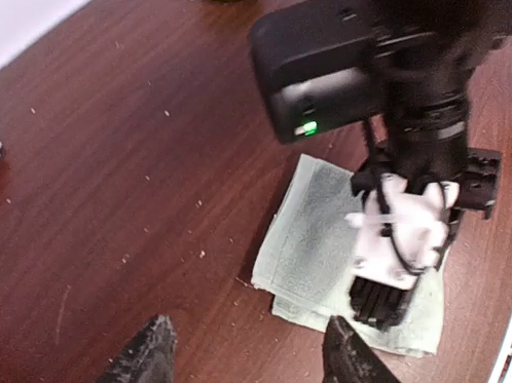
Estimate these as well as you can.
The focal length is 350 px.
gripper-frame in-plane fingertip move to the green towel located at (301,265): 4.6 cm to the right and 11.2 cm down.
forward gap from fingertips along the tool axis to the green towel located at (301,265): 15.2 cm.
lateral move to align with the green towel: 4.6 cm to the right.
